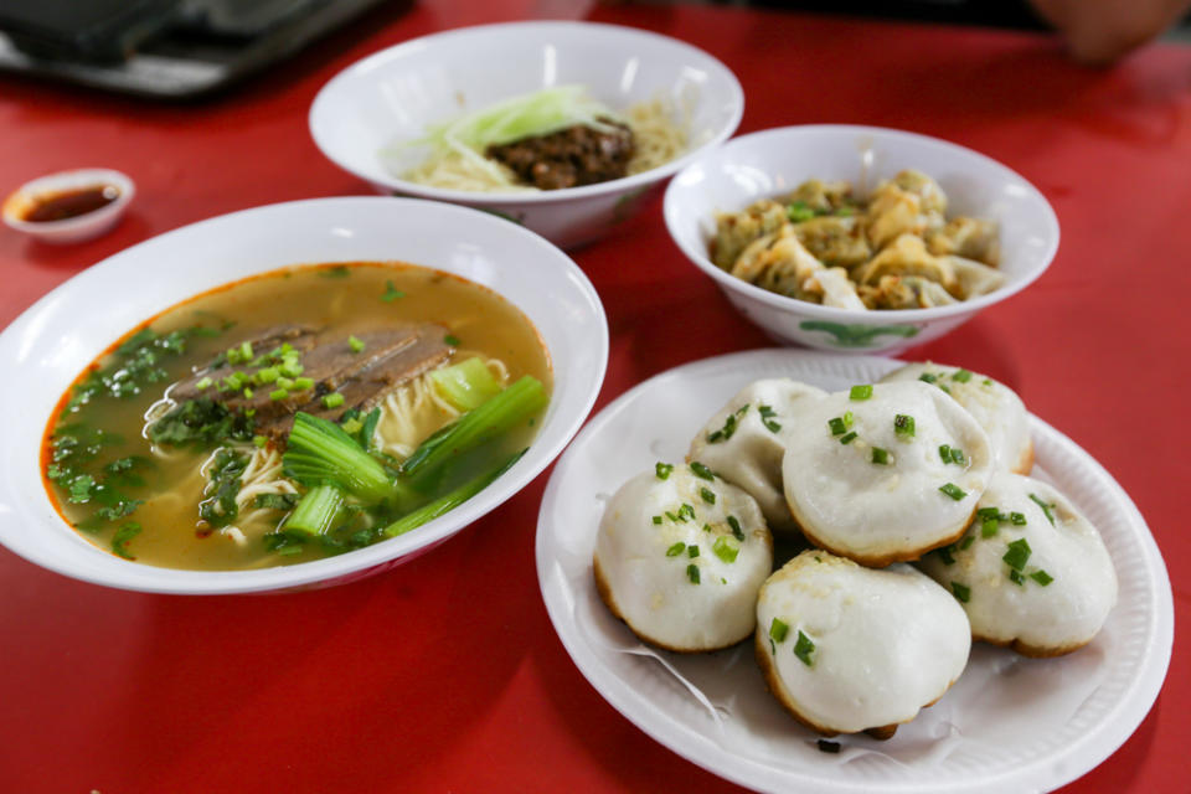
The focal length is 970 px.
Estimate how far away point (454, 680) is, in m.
0.28
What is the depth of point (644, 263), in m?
0.43
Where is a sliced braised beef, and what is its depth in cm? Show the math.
Pixel: (325, 367)
Edge pixels: (174, 400), (447, 345)
Size in the image = √((447 − 174)² + (400 − 345)²) = 278 px
Actual size ≈ 9.8 cm
Distance = focal length × actual size ÷ size in the image = 970 × 9.8 ÷ 278 = 34.2 cm
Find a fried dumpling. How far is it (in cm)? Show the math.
Pixel: (856, 644)
Edge pixels: (757, 627), (965, 659)
Size in the image = √((965 − 757)² + (659 − 627)²) = 210 px
Actual size ≈ 5.4 cm
Distance = focal length × actual size ÷ size in the image = 970 × 5.4 ÷ 210 = 24.9 cm
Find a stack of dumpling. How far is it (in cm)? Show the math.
Pixel: (859, 542)
Edge pixels: (598, 546), (1101, 542)
Size in the image = √((1101 − 598)² + (546 − 542)²) = 503 px
Actual size ≈ 13.7 cm
Distance = focal length × actual size ÷ size in the image = 970 × 13.7 ÷ 503 = 26.4 cm
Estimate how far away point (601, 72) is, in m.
0.52
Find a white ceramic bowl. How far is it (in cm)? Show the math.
Pixel: (515, 71)
Edge pixels: (310, 112), (742, 104)
Size in the image = √((742 − 310)² + (112 − 104)²) = 432 px
Actual size ≈ 22.0 cm
Distance = focal length × actual size ÷ size in the image = 970 × 22.0 ÷ 432 = 49.4 cm
